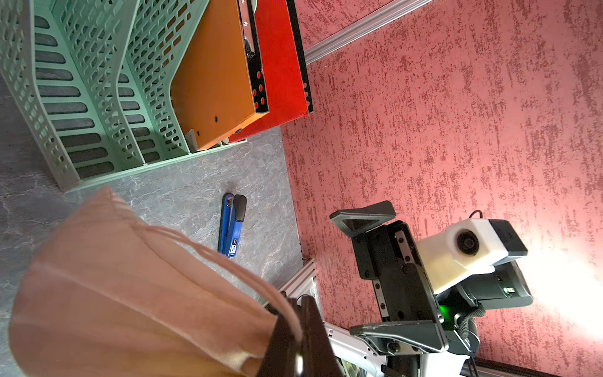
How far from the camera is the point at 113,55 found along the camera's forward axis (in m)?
0.291

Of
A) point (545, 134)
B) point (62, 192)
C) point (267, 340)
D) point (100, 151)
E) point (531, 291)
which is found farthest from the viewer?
point (531, 291)

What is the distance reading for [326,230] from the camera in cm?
85.7

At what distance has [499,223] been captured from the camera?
17.8cm

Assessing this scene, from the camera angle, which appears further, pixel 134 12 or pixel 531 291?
pixel 531 291

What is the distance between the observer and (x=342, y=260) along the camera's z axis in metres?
0.838

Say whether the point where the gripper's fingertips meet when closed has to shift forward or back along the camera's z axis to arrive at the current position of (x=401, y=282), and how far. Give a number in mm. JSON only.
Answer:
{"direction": "forward", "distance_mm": 127}

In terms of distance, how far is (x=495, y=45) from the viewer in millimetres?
534

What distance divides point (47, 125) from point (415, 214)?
2.686 ft

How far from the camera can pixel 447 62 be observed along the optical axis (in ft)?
1.930

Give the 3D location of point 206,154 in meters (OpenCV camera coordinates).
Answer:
(-0.236, -0.077, 0.537)

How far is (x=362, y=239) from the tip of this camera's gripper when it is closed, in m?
0.193

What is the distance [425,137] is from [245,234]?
600mm

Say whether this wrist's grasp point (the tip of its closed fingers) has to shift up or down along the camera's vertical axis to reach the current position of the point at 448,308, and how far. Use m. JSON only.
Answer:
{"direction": "down", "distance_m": 0.101}

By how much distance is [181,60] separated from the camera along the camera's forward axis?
0.341m

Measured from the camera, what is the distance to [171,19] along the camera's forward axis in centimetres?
32.5

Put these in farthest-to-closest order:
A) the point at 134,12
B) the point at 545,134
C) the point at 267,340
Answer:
the point at 545,134, the point at 134,12, the point at 267,340

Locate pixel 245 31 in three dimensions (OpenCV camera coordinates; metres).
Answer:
(-0.066, -0.177, 0.258)

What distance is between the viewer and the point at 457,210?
24.49 inches

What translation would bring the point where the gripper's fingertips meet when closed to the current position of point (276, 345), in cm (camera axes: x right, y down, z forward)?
(-0.7, -0.3, -2.8)

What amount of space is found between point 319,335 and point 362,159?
28.39 inches

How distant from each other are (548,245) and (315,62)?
33.31 inches

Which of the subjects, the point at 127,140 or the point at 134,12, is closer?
the point at 134,12

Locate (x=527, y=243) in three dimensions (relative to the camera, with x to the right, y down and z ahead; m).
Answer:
(0.594, 0.136, 0.550)

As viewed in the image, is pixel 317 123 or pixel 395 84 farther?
pixel 317 123

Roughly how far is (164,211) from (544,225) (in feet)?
2.956

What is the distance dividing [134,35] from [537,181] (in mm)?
929
